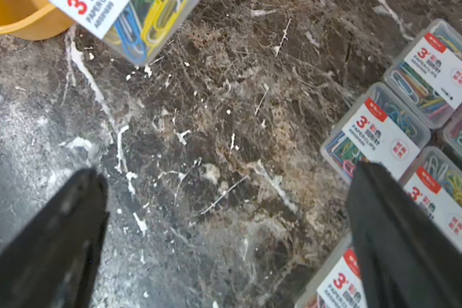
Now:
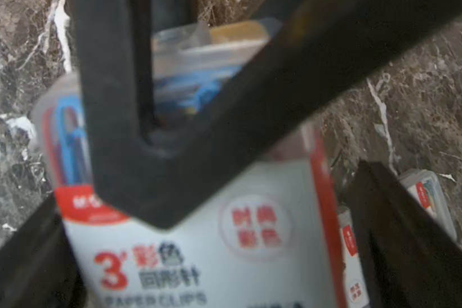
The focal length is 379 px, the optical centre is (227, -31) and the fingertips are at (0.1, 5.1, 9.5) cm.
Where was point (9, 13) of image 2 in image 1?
[40, 71]
